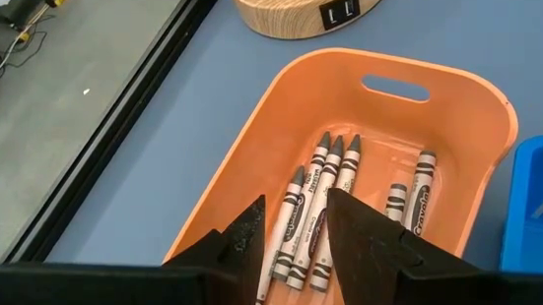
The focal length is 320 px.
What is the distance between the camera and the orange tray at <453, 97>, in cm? 14.2 centimeters
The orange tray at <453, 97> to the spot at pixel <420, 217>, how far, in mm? 60 millimeters
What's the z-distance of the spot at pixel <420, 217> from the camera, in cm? 16.2 centimeters
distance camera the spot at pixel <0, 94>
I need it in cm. 207.7 centimeters
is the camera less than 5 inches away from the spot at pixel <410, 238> Yes
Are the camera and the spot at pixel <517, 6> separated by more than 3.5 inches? Yes
